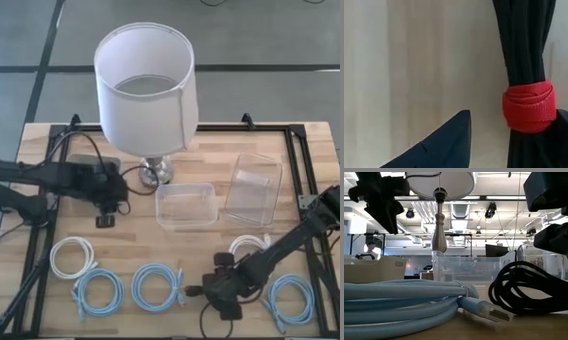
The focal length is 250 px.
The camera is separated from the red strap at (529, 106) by 9.7 centimetres.
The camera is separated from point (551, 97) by 9.8 centimetres.
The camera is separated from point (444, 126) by 9.0 centimetres.
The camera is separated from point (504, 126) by 11.7 centimetres.
